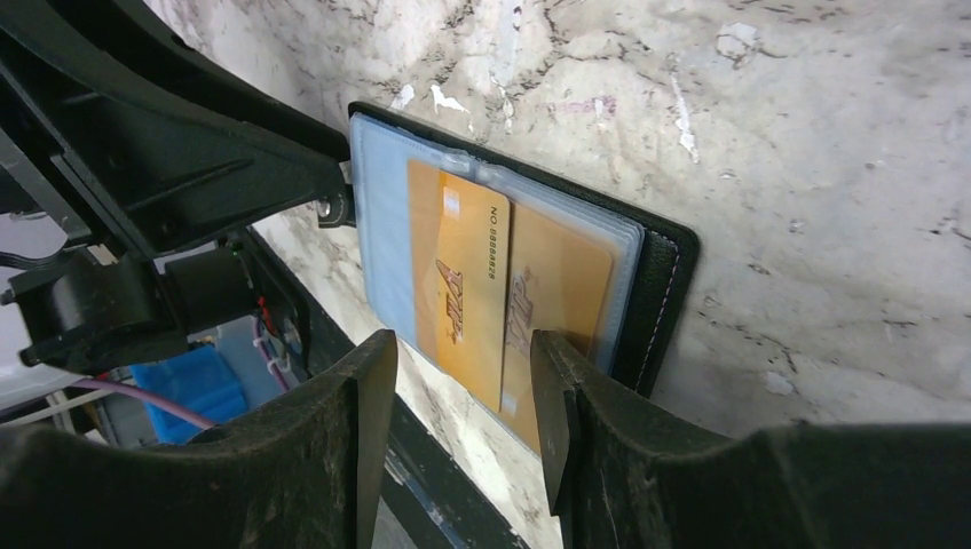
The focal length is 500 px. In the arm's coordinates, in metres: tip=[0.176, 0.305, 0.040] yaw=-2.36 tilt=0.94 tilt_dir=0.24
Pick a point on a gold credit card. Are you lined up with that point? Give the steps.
Gold credit card: pixel (498, 297)
Where the gripper would land if lowered vertically: (516, 316)
Error right in the image ≈ -0.009 m
Error up in the image ≈ 0.004 m
Image right, in the arm's axes = (cos(yaw), sin(yaw)) = (cos(-2.36), sin(-2.36)) = (-0.710, -0.704)
Image up, in the arm's axes = (-sin(yaw), cos(yaw)) = (0.704, -0.710)
Move = error right × image right + error up × image up = -0.009 × (-0.710, -0.704) + 0.004 × (0.704, -0.710) = (0.009, 0.003) m
New position = tip + move = (0.176, 0.305) + (0.009, 0.003) = (0.185, 0.308) m
Length of the move = √(0.009² + 0.003²) = 0.009 m
Lined up (within 0.02 m)? 0.009 < 0.02, so yes
